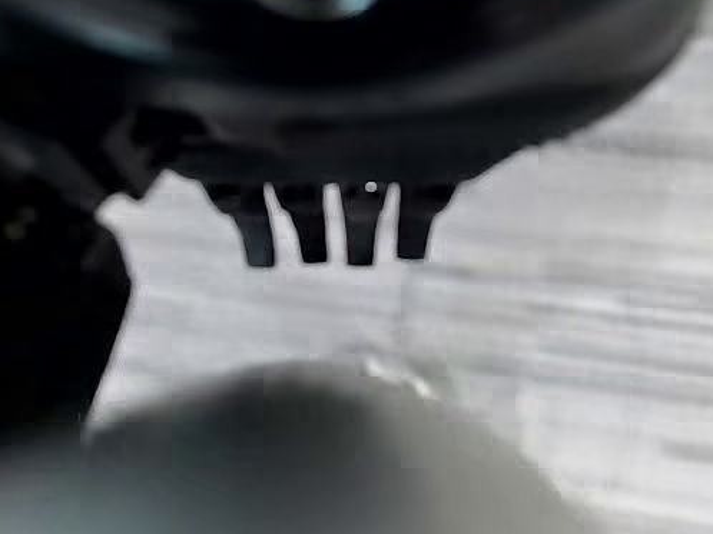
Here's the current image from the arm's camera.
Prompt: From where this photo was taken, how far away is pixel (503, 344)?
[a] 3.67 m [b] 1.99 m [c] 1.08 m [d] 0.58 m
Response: d

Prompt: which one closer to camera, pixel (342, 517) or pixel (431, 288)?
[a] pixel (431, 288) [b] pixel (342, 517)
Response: b

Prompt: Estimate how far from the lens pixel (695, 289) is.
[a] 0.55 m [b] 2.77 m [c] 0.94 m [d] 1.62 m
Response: a

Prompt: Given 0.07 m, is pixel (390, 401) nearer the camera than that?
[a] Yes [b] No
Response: b

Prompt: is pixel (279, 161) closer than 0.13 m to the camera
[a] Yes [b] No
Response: a

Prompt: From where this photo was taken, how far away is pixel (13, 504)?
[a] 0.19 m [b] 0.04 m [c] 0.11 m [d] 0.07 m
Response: d

